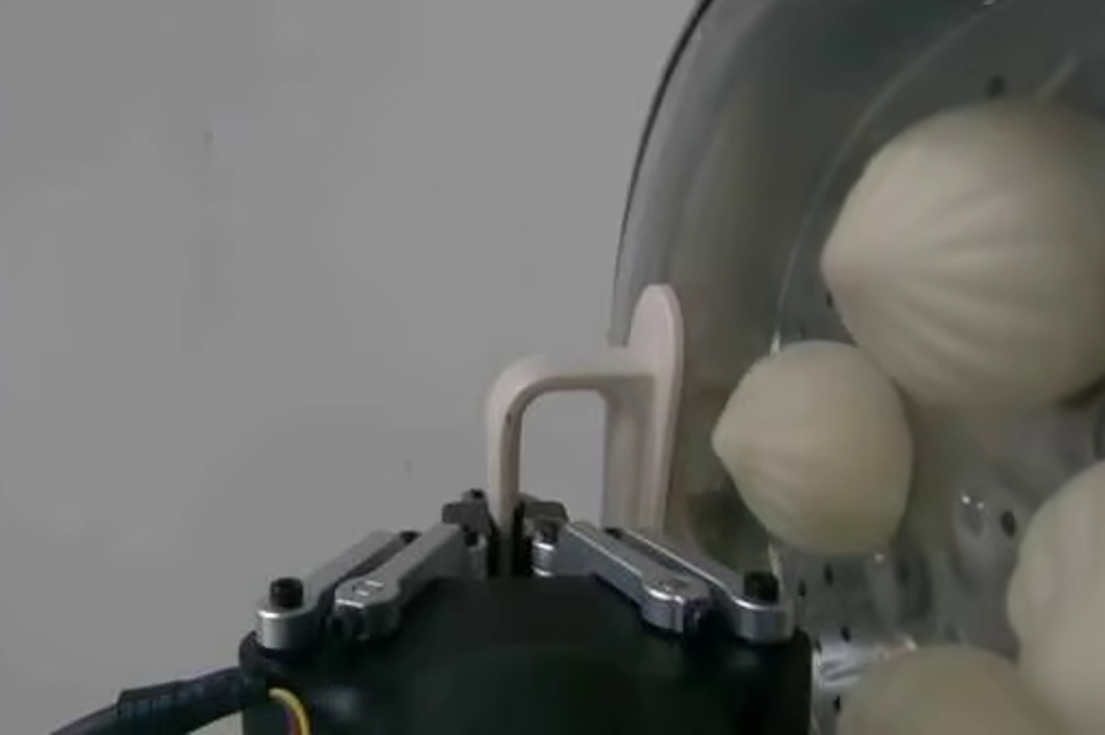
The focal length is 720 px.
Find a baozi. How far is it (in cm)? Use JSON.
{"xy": [812, 435], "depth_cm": 23.6}
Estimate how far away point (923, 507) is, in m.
0.232
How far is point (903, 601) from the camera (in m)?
0.240
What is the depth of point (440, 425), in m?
0.509
